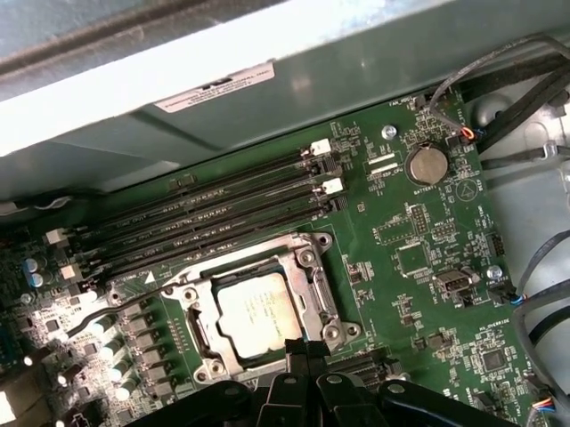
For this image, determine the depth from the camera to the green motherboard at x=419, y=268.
Seen from the camera, the green motherboard at x=419, y=268 lies at a depth of 202 mm.

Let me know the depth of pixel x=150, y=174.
Looking through the camera, pixel x=150, y=174 is about 196 mm away.

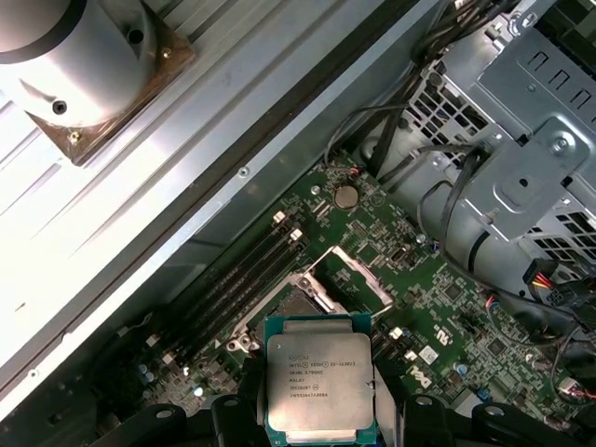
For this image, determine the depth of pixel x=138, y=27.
Seen from the camera, pixel x=138, y=27 lies at a depth of 330 mm.

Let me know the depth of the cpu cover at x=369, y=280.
Looking through the camera, the cpu cover at x=369, y=280 is about 319 mm away.

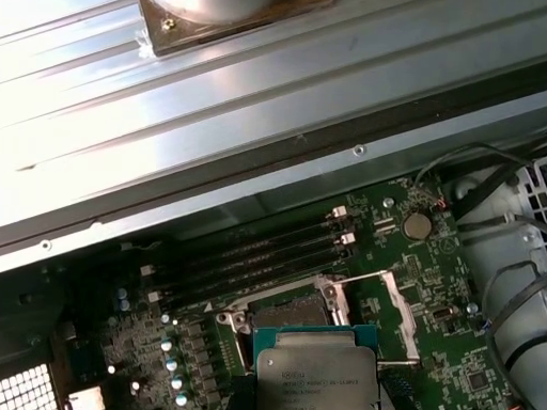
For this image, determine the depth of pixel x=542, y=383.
Seen from the camera, pixel x=542, y=383 lies at a depth of 304 mm.

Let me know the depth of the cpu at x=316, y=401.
Looking through the camera, the cpu at x=316, y=401 is about 141 mm away.

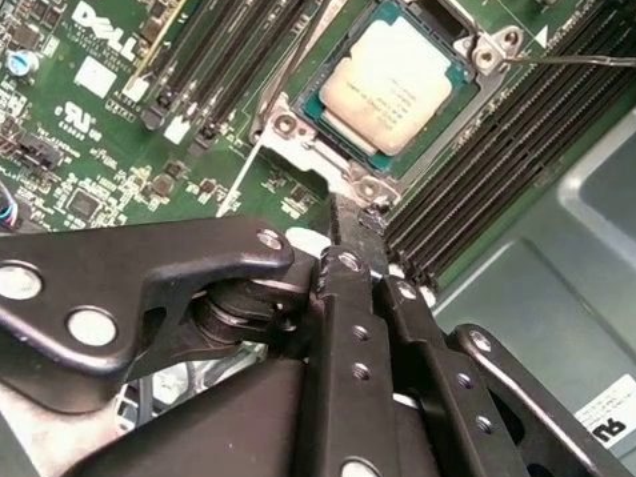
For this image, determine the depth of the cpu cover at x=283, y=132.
Seen from the camera, the cpu cover at x=283, y=132 lies at a depth of 222 mm.

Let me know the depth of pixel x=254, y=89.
Looking through the camera, pixel x=254, y=89 is about 219 mm away.

